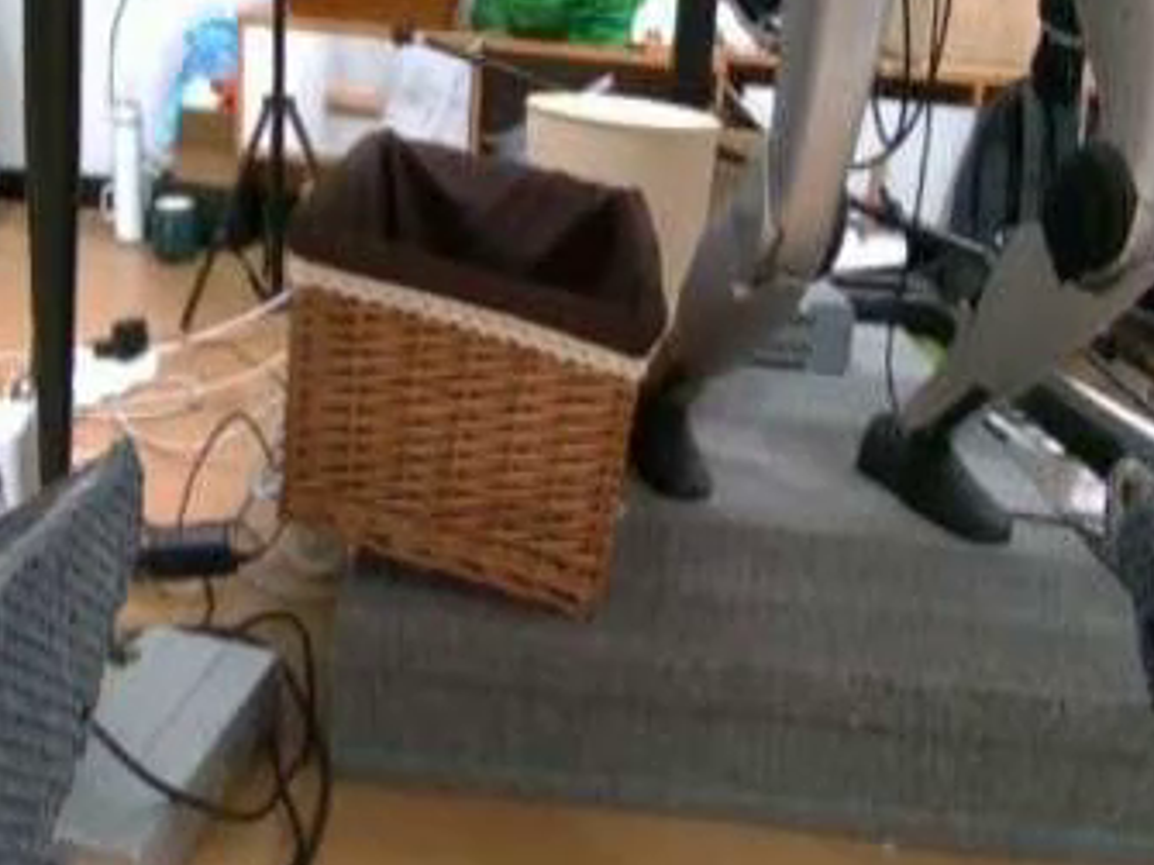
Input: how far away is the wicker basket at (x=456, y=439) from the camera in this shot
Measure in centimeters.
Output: Roughly 94.2 centimeters.
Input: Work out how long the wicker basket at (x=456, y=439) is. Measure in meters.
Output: Roughly 0.290 meters.
